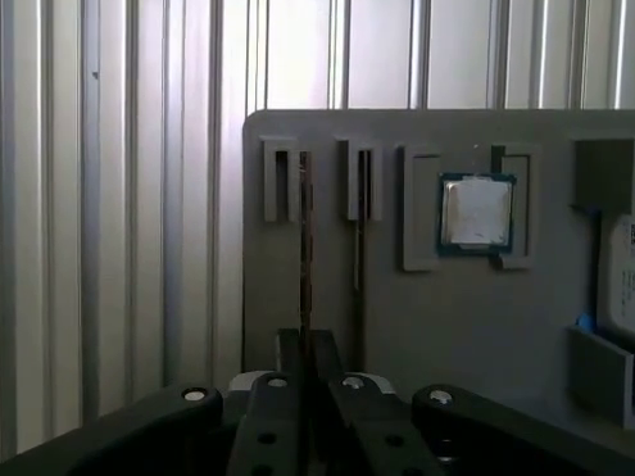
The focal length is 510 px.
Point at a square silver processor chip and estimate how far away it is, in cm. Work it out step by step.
Position in the image: (476, 217)
Opposite edges: (477, 176), (477, 249)
Size in pixels = 249 - 176 = 73 px
Actual size ≈ 3.4 cm
Distance = focal length × actual size / size in pixels = 510 × 3.4 / 73 = 23.8 cm
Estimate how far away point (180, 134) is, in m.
0.241
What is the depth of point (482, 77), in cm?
24.5
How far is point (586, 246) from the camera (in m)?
0.244
